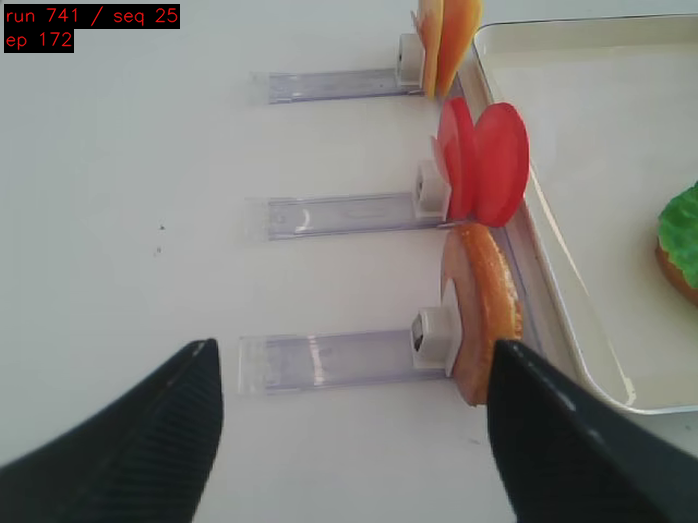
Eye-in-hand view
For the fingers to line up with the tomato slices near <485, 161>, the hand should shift 91 millimeters to the right.
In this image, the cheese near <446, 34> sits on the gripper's right.
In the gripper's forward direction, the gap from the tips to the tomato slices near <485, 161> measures 244 millimeters.
